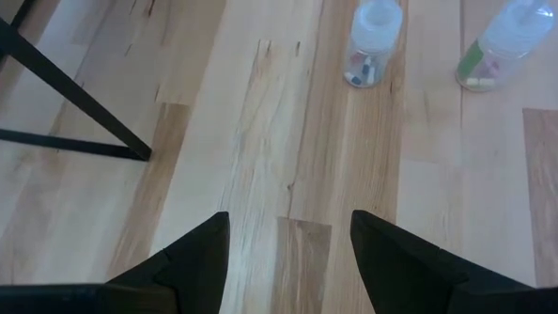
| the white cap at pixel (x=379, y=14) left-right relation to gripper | Right |
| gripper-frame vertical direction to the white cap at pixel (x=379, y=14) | Up |
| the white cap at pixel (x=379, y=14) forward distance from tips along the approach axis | 136 millimeters |
